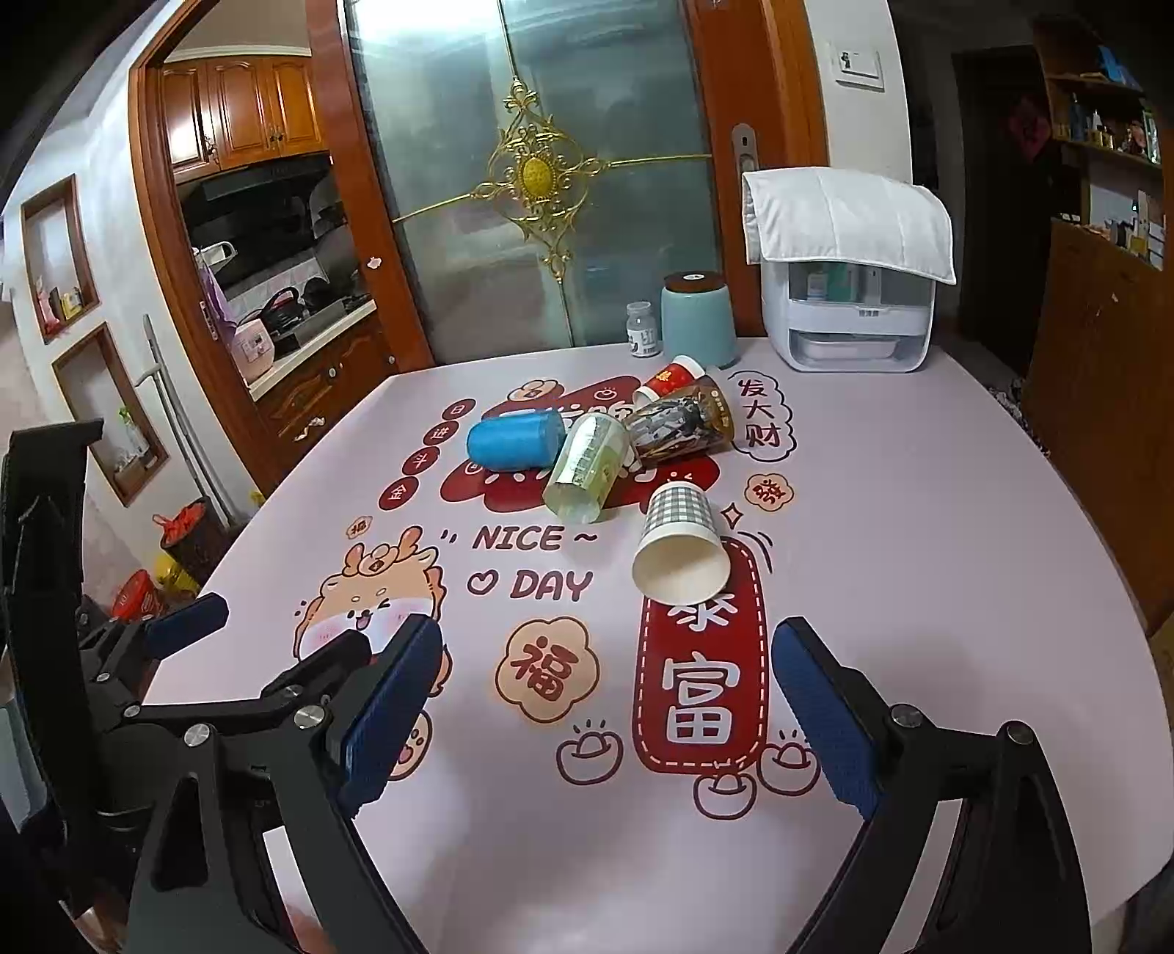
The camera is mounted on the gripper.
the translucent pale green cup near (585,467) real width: 2 inches
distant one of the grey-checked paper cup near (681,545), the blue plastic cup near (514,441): the blue plastic cup
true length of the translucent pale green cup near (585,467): 5 inches
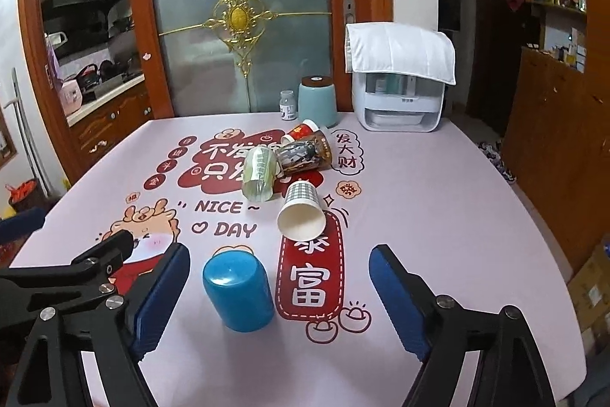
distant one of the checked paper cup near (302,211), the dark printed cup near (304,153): the dark printed cup
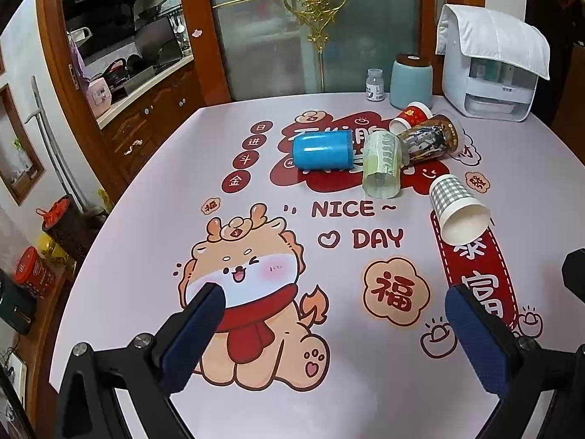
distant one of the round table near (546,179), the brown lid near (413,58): the brown lid
